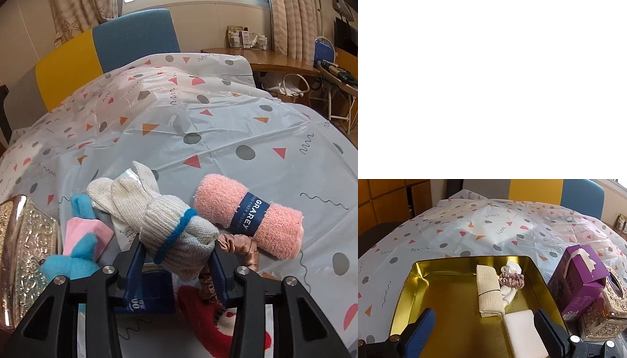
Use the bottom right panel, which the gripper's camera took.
From the image, the width of the folded ribbed beige cloth @ (489, 293) is estimated at 4 cm.
Looking through the camera, the white sponge block @ (524, 339) is about 20 cm away.
The real-world distance between the gold tin tray @ (406, 293) and the white sponge block @ (524, 339) is approximately 23 cm.
